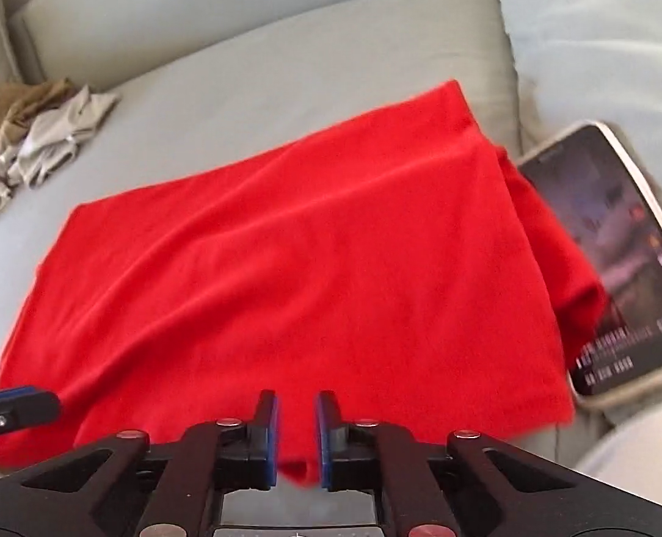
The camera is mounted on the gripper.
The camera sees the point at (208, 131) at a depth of 45.5 cm.
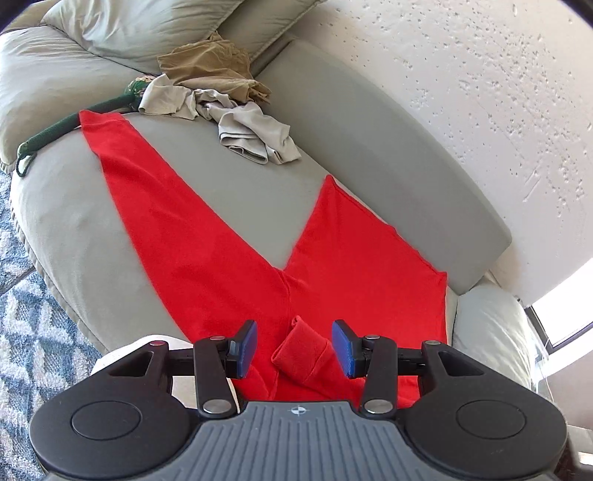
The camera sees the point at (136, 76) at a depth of 46.3 cm.
